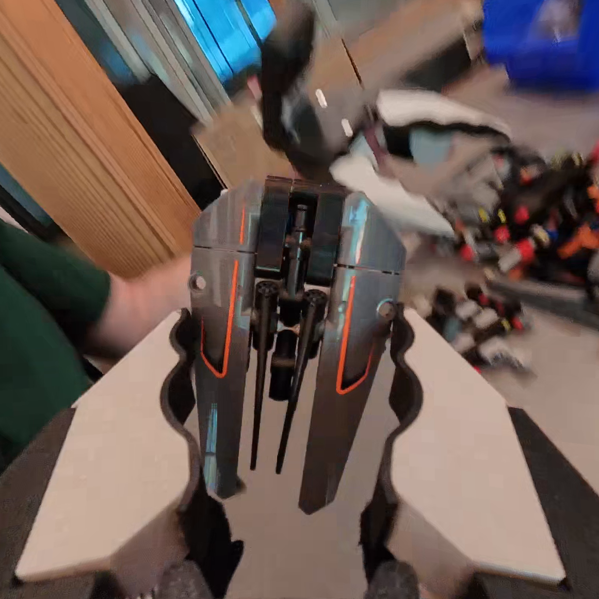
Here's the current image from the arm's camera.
what's the real distance point <577, 246> to point <318, 244>
Measure in meters. Approx. 0.19m
distance from camera to point <71, 69>? Measure in meters. Approx. 0.69m
Tell me the distance between the camera and point <145, 34>. Measure in meters. Approx. 4.65m
Please compute the straight-line distance between point <421, 581> and point <145, 34>. Measure in meters. Approx. 5.58m
